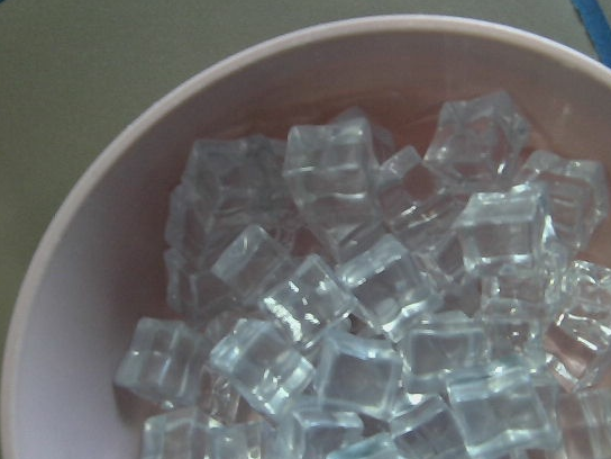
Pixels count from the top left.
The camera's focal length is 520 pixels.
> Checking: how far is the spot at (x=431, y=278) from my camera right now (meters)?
0.162 m
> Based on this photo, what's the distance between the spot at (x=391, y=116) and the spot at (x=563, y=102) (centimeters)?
4.8 cm
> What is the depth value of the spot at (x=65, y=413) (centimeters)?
14.8 cm
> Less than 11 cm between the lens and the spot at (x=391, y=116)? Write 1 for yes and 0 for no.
0
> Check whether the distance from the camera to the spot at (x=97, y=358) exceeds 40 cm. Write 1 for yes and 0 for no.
0
